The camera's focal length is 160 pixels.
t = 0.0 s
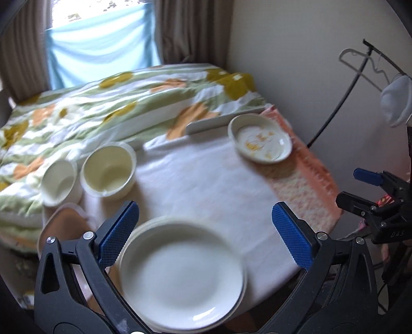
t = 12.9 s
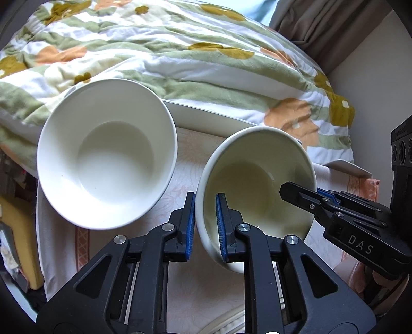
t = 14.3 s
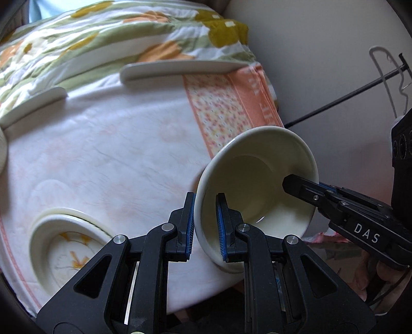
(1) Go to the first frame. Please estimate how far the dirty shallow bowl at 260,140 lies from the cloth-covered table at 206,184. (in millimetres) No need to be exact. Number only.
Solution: 200
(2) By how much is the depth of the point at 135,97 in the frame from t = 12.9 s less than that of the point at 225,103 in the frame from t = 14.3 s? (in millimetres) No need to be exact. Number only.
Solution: 184
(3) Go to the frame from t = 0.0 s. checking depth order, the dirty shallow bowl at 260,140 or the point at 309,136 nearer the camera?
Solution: dirty shallow bowl at 260,140
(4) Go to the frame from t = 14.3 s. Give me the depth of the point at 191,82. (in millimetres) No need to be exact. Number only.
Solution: 275
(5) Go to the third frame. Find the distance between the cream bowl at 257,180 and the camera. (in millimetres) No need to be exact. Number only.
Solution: 144
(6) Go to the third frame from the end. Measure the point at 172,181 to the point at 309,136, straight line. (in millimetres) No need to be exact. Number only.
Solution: 855
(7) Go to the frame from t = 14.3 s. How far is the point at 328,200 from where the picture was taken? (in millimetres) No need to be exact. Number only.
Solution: 86
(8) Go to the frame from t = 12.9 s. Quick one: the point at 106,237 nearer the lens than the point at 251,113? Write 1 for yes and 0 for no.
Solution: 1
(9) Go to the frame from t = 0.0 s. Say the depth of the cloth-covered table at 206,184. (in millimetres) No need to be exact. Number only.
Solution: 306
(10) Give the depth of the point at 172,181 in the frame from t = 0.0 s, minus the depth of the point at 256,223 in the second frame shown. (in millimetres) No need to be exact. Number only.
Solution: 155
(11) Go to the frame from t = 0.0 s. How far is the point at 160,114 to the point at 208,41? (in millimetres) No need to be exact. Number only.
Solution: 978
